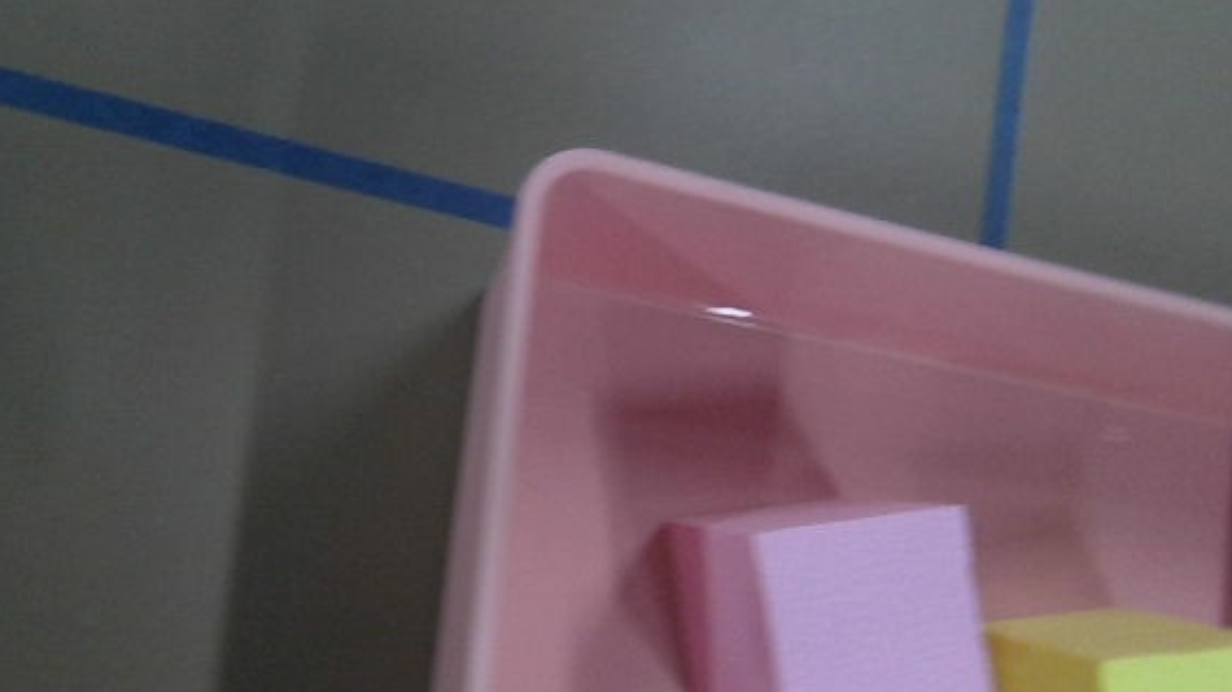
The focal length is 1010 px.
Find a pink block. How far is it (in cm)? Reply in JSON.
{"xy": [831, 640], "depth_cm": 25.9}
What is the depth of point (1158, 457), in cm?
36.0
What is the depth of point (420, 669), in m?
0.296
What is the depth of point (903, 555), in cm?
26.5
